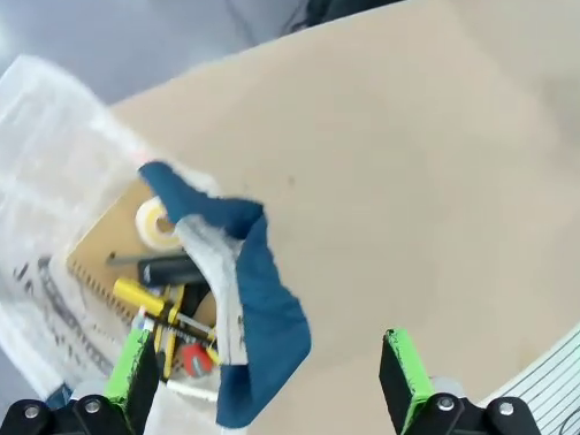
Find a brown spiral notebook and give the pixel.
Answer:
[112, 245]

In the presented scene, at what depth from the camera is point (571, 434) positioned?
0.624 m

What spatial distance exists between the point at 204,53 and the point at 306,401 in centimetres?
99.6

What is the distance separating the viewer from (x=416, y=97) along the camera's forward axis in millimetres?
496

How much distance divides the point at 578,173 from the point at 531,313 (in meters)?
0.227

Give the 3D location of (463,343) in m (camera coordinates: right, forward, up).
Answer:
(0.219, 0.476, -0.158)

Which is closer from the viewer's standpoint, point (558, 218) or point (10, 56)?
point (558, 218)

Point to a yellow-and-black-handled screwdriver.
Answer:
(145, 303)

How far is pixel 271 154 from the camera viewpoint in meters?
0.469

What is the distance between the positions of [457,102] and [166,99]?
36.8 cm

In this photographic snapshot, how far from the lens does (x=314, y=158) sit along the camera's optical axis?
1.559 ft

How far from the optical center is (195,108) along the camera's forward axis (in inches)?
18.27

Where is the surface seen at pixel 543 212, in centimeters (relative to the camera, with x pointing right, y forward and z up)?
(35.8, 51.1, 0.9)

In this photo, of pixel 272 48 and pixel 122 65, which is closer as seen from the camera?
pixel 272 48

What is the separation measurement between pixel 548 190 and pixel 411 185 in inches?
8.83

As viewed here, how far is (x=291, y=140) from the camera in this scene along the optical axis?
474 millimetres

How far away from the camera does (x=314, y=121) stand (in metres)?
0.479

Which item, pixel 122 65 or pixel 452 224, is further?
pixel 122 65

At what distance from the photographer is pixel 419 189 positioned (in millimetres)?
486
